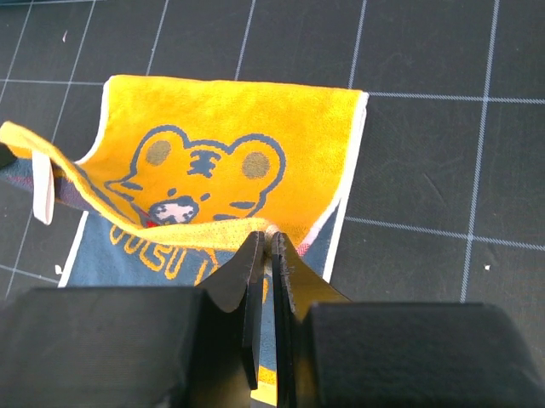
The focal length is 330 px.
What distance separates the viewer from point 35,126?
1.257ft

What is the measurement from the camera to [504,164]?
0.795 ft

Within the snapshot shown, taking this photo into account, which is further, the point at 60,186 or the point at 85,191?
the point at 60,186

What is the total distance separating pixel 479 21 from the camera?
26.6 cm

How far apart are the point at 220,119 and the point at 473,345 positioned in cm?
29.7

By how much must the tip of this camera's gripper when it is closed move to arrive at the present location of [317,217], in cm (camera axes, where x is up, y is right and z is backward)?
(0.7, 3.7, -11.5)

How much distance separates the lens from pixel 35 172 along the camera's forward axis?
0.228m

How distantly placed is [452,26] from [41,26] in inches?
18.36

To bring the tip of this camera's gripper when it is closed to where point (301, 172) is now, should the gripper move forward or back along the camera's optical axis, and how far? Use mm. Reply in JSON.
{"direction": "forward", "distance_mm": 127}

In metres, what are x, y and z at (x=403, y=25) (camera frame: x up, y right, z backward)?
(0.153, 0.111, -0.283)

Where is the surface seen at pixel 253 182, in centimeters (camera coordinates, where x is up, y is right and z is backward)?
(1.8, -1.7, -28.6)

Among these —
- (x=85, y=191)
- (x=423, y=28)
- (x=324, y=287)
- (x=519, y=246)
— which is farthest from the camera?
(x=423, y=28)

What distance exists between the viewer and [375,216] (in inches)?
10.28

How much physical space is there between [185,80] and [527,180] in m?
0.301

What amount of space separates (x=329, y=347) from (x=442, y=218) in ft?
0.785

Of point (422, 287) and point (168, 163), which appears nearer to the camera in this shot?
point (422, 287)

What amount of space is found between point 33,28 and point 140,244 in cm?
33.3

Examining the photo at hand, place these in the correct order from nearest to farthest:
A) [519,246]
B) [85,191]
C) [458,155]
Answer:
[85,191], [519,246], [458,155]

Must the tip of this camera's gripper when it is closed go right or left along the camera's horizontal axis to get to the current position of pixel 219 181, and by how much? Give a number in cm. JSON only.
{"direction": "left", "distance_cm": 4.5}

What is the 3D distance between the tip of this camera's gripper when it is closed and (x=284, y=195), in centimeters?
12.8

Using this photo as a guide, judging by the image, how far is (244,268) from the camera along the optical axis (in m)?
0.100

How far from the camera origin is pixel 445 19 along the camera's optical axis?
0.274m

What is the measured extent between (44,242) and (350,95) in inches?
13.34

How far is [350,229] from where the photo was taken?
264 mm

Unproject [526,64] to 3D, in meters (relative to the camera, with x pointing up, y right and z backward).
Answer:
(0.106, 0.192, -0.251)

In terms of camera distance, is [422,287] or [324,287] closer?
[324,287]

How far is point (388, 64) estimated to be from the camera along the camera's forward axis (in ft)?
0.920
